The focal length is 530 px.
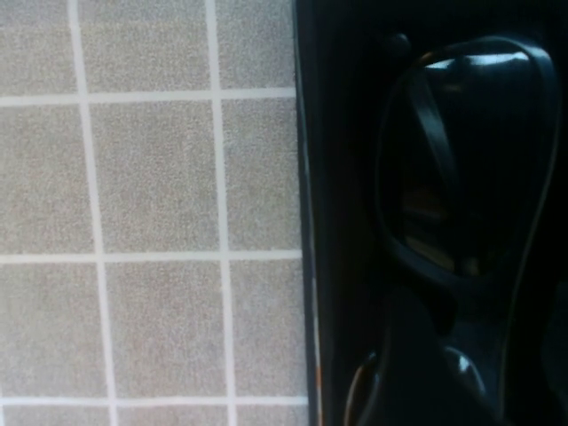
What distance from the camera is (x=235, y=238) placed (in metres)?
0.164

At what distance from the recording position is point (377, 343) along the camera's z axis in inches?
5.47

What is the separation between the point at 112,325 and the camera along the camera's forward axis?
171mm

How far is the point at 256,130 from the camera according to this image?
158 millimetres

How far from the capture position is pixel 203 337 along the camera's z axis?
0.170 metres

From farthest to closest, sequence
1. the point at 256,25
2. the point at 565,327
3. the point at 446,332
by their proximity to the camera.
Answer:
1. the point at 256,25
2. the point at 446,332
3. the point at 565,327

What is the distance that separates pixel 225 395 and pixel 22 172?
0.309 feet

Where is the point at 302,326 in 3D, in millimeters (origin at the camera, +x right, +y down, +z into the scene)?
(8, 34, 168)

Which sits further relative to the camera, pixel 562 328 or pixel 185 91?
pixel 185 91

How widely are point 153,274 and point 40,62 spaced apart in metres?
0.071

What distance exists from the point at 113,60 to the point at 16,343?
95 mm

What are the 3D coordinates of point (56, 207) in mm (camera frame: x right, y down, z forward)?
(-68, -4, 166)

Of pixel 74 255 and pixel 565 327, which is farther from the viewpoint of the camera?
pixel 74 255

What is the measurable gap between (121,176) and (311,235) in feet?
0.199

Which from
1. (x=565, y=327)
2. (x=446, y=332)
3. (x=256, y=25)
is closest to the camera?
(x=565, y=327)

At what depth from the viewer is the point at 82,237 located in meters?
0.167

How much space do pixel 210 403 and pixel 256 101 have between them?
9.7 centimetres

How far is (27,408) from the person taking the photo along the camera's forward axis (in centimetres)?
17.7

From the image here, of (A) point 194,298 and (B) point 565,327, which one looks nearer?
(B) point 565,327

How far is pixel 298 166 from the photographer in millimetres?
158

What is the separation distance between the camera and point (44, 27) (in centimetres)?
15.7

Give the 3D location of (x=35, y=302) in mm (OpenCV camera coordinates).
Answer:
(-77, 26, 171)

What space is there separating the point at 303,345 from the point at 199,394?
0.124 feet
